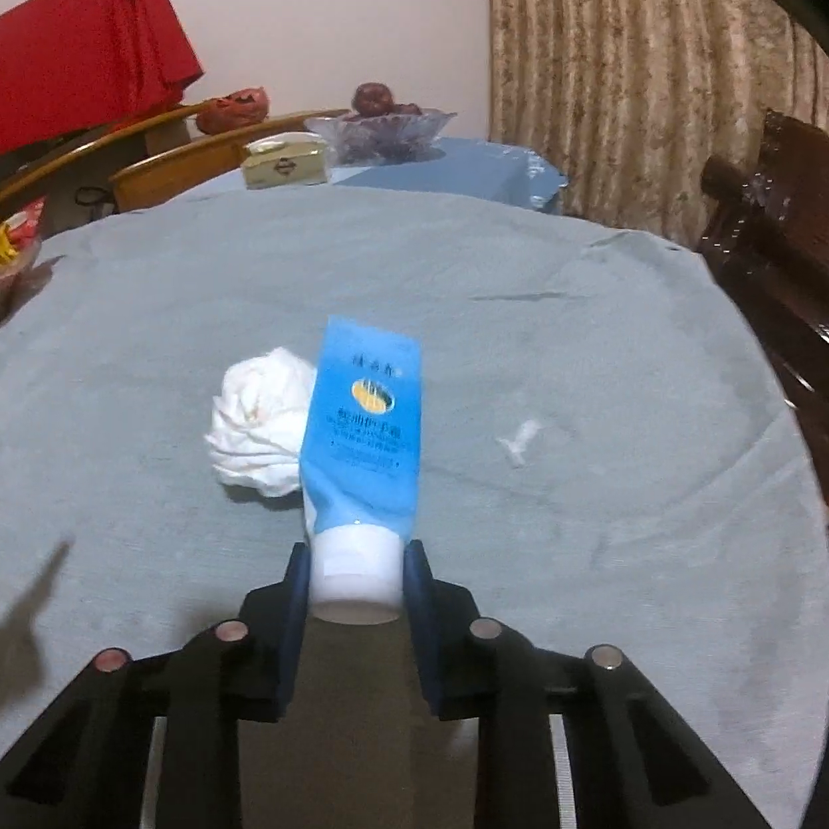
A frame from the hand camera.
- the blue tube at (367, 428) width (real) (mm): 38
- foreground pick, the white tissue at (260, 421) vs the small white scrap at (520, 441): white tissue
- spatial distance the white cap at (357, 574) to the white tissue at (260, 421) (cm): 6.3
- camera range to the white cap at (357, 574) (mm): 103
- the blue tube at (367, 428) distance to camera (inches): 5.6
